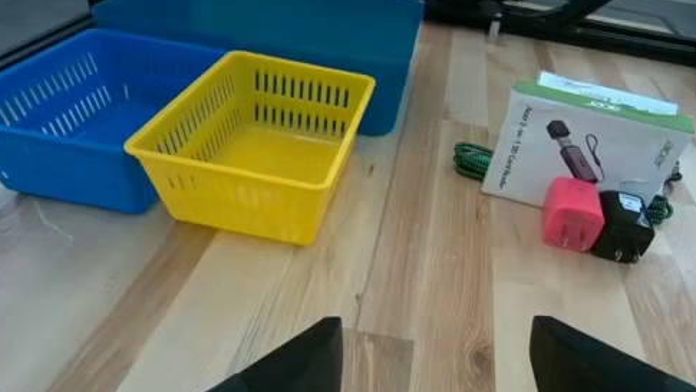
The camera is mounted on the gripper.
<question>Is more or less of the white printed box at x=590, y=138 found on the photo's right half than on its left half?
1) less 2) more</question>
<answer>2)</answer>
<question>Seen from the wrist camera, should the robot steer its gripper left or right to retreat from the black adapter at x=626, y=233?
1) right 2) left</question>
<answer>2)</answer>
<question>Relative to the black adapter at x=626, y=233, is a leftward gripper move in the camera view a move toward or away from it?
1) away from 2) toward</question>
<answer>1)</answer>
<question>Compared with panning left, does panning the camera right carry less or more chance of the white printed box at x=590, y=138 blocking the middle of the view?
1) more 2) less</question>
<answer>1)</answer>
